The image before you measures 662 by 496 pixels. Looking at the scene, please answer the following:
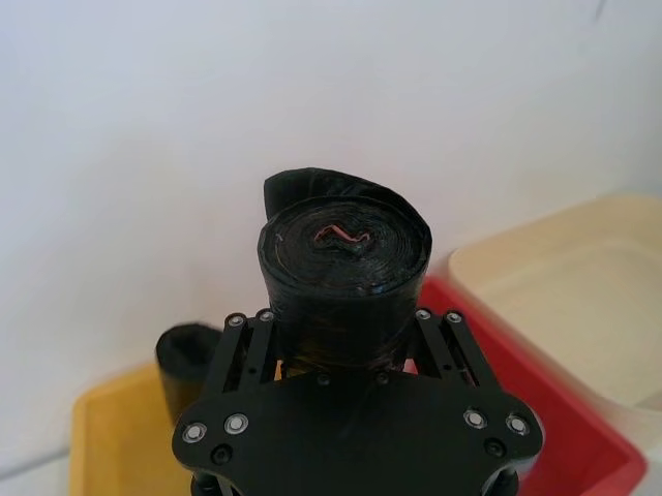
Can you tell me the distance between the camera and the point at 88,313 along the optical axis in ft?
1.077

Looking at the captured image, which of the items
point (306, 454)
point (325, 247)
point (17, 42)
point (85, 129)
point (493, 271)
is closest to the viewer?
point (306, 454)

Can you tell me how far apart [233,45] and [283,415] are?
0.244 metres

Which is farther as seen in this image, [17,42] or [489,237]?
[489,237]

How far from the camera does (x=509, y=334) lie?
37.4 cm

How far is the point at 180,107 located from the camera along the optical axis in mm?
275

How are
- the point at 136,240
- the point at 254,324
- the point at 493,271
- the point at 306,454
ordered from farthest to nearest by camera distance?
the point at 493,271 → the point at 136,240 → the point at 254,324 → the point at 306,454

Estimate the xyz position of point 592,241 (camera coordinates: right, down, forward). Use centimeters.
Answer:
(40.7, -1.2, 62.6)

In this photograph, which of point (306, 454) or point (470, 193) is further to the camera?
point (470, 193)

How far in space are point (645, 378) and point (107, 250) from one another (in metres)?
0.535

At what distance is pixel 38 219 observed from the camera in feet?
0.898

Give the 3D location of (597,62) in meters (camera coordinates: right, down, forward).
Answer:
(0.306, -0.213, 0.461)

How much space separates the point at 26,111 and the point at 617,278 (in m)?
0.677

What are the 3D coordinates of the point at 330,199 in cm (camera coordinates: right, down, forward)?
(0.0, -1.7, 14.4)

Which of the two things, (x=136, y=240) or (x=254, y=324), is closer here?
(x=254, y=324)

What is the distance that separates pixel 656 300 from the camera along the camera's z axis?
0.524m

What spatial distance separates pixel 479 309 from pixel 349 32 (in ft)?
0.937

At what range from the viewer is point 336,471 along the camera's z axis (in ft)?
0.300

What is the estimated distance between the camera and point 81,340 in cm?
33.9

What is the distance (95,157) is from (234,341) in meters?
0.198

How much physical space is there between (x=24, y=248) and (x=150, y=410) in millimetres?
184

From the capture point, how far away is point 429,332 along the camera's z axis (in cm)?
14.7

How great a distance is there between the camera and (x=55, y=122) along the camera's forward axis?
24.7cm
